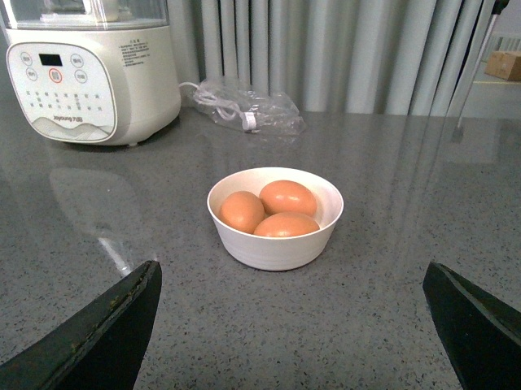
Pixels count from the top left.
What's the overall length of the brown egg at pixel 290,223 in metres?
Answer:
0.048 m end to end.
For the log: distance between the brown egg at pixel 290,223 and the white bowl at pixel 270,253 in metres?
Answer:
Best guess: 0.028 m.
